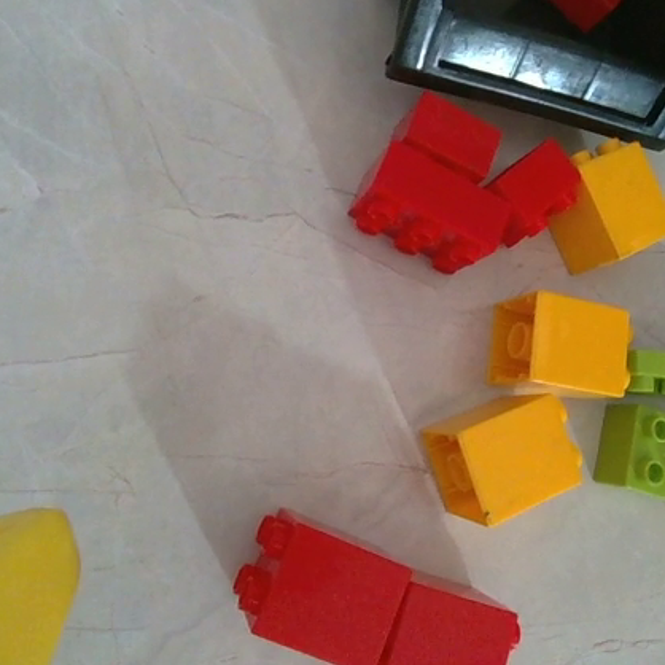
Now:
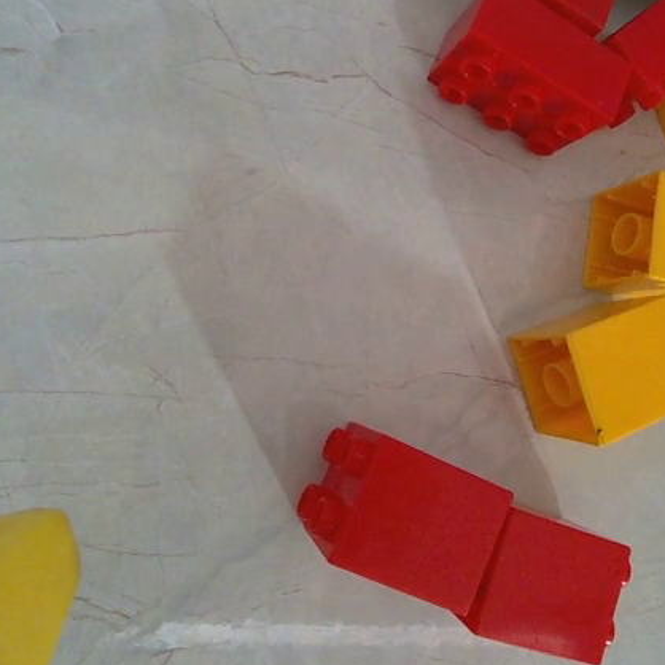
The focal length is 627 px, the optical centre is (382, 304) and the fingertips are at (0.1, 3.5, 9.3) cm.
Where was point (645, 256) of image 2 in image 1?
[529, 361]
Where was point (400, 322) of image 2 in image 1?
[325, 420]
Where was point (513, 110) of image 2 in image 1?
[415, 242]
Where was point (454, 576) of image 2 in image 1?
[360, 643]
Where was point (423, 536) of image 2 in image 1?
[334, 608]
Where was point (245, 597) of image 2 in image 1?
out of view
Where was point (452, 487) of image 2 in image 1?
[358, 564]
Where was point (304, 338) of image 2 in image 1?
[242, 437]
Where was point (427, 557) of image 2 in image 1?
[337, 626]
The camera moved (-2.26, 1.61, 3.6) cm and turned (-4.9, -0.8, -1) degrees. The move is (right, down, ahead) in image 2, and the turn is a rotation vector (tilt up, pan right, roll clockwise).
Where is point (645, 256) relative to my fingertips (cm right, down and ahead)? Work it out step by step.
Same point in image 1: (529, 361)
Lens distortion: small
Without the rotation = (529, 361) rotated by (4.9, 0.8, 1) degrees = (537, 310)
Shift in x = 537 − 645 = -108 px
Pixels from centre = 537 − 382 = 155 px
Depth = (focal length × move right − pixels from centre × move ahead) ÷ shift = (627 × (-2.26) − 155 × 3.6) ÷ (-108) = (-1417.02 − 558) ÷ (-108) = -1975.02 ÷ (-108) = 18.3 cm
Right of the camera = (x − centre x) × depth ÷ focal length = (645 − 382) × 18.3 ÷ 627 = 7.7 cm
Down from the camera = (y − centre y) × depth ÷ focal length = (256 − 304) × 18.3 ÷ 627 = -1.4 cm
Offset = (right, down, depth) − fingertips = (7.7, -1.4, 18.3) − (0.1, 3.5, 9.3) = (7.6, -4.9, 9.0) cm
Between the fingers? no
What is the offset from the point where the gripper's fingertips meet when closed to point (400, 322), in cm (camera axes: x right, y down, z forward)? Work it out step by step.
Same point in image 1: (325, 420)
Lens distortion: small
Without the rotation = (325, 420) rotated by (4.9, 0.8, 1) degrees = (333, 364)
Shift in x = 333 − 400 = -67 px
Pixels from centre = 333 − 382 = -49 px
Depth = (focal length × move right − pixels from centre × move ahead) ÷ shift = (627 × (-2.26) − (-49) × 3.6) ÷ (-67) = (-1417.02 − (-176.4)) ÷ (-67) = -1240.62 ÷ (-67) = 18.5 cm
Right of the camera = (x − centre x) × depth ÷ focal length = (400 − 382) × 18.5 ÷ 627 = 0.5 cm
Down from the camera = (y − centre y) × depth ÷ focal length = (322 − 304) × 18.5 ÷ 627 = 0.5 cm
Offset = (right, down, depth) − fingertips = (0.5, 0.5, 18.5) − (0.1, 3.5, 9.3) = (0.4, -3.0, 9.2) cm
Between the fingers? no
